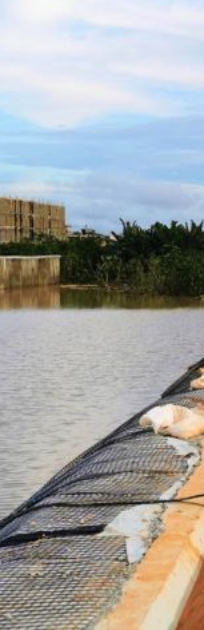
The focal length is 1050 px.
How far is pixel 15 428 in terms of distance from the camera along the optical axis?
364 inches

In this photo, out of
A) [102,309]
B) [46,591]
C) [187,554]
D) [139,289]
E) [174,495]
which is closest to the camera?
[46,591]

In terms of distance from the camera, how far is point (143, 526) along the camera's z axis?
4154mm

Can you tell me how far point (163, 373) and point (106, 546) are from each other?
9743mm

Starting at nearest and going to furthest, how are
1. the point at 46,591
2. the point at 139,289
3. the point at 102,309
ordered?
1. the point at 46,591
2. the point at 102,309
3. the point at 139,289

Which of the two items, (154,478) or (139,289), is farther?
(139,289)

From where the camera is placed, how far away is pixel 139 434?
6323 mm

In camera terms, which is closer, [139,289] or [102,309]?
[102,309]

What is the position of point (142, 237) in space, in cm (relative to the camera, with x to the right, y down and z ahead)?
(160, -309, 4202)

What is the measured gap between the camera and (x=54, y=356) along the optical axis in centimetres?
1554

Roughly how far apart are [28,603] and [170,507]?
136cm

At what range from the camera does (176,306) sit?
3149 centimetres

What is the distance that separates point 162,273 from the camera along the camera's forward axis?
38502mm

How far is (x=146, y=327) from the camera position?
72.8ft

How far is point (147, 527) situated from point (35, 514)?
0.67 m

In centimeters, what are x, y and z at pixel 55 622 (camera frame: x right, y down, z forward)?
(-13, 88, 303)

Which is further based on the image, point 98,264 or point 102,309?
point 98,264

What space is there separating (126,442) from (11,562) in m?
2.38

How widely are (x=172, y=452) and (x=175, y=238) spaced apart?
3752 cm

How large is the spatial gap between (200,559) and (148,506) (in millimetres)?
466

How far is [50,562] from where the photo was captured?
3709 millimetres

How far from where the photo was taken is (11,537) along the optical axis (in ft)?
14.0

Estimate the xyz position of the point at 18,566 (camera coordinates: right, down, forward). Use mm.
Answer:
(-296, 884, 3702)
